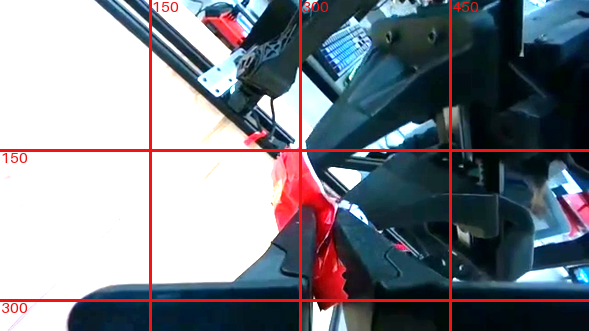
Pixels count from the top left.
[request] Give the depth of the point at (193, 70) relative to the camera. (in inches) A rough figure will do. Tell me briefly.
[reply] Looks like 22 in.
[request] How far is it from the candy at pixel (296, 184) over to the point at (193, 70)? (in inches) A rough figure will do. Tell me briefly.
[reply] Roughly 21 in.
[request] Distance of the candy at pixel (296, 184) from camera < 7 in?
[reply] Yes
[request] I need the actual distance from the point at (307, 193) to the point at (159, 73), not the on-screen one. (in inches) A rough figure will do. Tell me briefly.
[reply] Close to 21 in.
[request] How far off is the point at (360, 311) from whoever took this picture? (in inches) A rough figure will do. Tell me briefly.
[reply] Approximately 3 in.
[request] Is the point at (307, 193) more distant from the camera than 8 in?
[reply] No
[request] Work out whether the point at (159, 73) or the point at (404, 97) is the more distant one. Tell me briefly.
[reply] My answer is the point at (159, 73).
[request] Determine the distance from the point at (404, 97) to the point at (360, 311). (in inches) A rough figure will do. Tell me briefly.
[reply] Straight line: 3 in.
